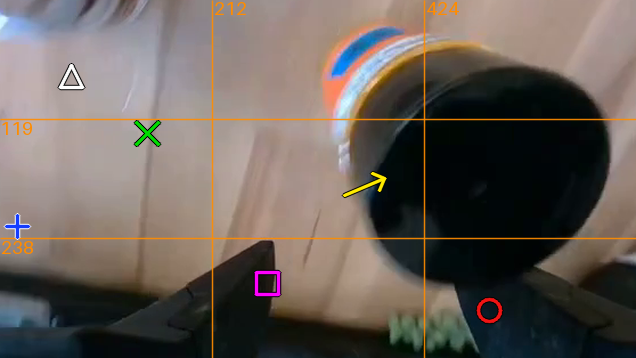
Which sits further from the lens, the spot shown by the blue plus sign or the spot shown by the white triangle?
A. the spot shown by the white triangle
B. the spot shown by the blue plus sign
B

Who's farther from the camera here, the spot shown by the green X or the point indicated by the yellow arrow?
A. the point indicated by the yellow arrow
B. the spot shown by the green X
B

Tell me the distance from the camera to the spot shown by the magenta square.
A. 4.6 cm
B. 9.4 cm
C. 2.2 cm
B

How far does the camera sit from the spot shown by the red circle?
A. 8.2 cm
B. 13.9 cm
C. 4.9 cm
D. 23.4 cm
A

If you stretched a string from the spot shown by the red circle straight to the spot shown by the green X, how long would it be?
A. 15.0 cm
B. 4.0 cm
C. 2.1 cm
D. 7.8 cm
A

